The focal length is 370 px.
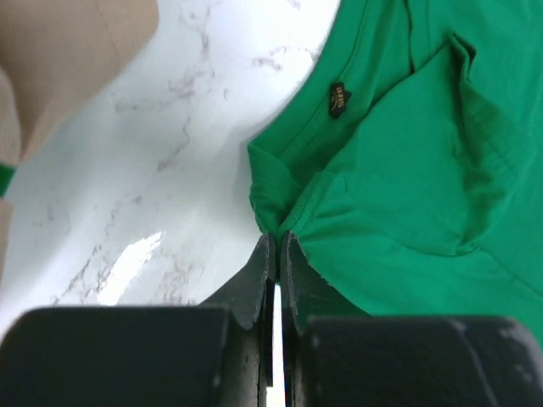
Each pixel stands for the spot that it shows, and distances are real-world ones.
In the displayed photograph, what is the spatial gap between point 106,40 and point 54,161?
3.15 inches

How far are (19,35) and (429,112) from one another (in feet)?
0.773

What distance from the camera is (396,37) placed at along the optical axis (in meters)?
0.219

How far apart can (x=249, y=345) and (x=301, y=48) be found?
180 millimetres

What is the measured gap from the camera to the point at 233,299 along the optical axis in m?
0.084

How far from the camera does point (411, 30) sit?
8.78 inches

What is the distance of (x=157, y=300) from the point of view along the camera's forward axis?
188 mm

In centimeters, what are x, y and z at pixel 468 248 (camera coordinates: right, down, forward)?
(16.1, 3.7, 29.3)

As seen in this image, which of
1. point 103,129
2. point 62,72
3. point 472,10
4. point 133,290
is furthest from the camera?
point 472,10

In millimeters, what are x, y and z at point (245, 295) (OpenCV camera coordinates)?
(-6, 22, 86)

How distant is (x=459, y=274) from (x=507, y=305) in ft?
0.319

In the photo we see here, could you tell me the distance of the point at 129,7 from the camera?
0.094m

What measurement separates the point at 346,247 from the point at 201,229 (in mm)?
95

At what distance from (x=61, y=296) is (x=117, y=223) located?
0.040m

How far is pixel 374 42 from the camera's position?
21.3 cm

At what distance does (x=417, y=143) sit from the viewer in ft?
0.807

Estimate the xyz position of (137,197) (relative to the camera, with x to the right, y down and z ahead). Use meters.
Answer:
(-0.062, -0.003, 0.170)

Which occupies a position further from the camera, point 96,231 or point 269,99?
point 269,99

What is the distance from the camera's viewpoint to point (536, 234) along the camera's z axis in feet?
1.175

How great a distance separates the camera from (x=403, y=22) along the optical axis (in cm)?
22.0

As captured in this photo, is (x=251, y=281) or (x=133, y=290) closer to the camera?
(x=251, y=281)

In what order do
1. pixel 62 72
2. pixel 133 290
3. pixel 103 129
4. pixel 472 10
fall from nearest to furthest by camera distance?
pixel 62 72, pixel 103 129, pixel 133 290, pixel 472 10
